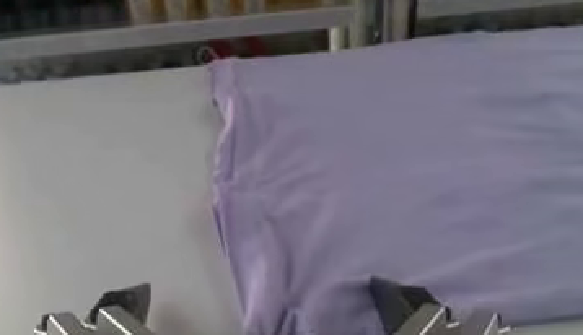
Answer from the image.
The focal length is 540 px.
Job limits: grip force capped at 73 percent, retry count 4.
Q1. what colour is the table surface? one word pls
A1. White

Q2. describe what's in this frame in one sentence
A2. A light purple cloth with a wrinkled left edge lies across a white table, with two gripper jaws at the bottom of the view and a metal rail behind.

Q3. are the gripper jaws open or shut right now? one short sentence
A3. The jaws are open.

Q4. What distance separates pixel (x=194, y=321) from the camera, in centimeters?
A4. 22.2 cm

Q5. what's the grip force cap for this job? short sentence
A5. The grip force is capped at 73 percent.

